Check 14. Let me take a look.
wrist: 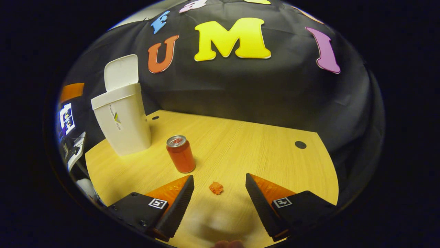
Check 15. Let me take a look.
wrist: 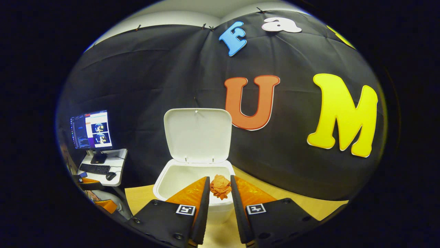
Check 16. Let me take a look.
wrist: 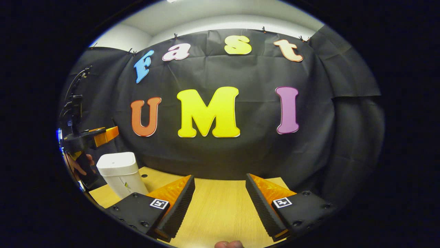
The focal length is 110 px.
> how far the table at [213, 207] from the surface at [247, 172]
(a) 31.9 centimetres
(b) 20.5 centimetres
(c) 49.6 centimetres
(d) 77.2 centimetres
(a) 31.9 centimetres
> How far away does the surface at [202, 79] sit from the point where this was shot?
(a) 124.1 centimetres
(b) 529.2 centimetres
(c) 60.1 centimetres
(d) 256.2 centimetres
(c) 60.1 centimetres
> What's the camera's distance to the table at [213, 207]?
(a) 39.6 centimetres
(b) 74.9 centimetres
(a) 39.6 centimetres
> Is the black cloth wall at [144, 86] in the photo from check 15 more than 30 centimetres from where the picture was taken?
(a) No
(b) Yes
(b) Yes
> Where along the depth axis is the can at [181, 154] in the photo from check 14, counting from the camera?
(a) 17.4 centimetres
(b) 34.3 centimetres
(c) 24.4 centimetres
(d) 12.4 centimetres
(c) 24.4 centimetres
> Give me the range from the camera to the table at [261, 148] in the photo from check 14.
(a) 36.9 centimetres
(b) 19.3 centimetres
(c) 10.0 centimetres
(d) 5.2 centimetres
(a) 36.9 centimetres
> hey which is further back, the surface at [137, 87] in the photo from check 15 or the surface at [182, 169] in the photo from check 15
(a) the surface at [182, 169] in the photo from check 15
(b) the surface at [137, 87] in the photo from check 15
(b) the surface at [137, 87] in the photo from check 15
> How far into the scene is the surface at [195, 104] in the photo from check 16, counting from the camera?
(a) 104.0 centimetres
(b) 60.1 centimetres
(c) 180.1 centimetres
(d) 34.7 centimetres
(b) 60.1 centimetres
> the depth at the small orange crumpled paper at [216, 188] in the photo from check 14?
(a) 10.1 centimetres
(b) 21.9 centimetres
(b) 21.9 centimetres
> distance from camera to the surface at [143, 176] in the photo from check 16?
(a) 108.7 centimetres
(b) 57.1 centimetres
(b) 57.1 centimetres
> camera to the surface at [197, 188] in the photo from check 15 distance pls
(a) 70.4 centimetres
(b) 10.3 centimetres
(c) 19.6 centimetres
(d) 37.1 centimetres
(b) 10.3 centimetres
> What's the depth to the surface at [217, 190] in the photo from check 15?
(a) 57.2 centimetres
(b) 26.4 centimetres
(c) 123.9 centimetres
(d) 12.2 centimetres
(d) 12.2 centimetres
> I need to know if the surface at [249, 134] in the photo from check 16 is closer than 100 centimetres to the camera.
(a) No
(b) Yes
(b) Yes
